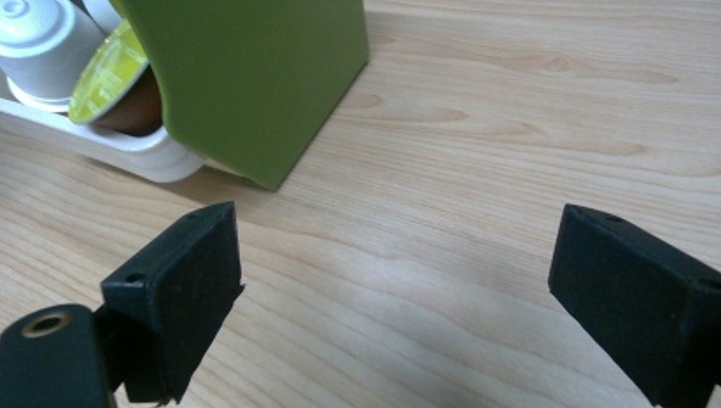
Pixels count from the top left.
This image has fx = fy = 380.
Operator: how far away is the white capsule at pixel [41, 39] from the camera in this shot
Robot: 0.152 meters
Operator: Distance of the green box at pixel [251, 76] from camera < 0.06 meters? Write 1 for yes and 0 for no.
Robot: 0
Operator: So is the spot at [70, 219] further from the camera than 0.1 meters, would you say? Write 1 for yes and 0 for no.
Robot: 1
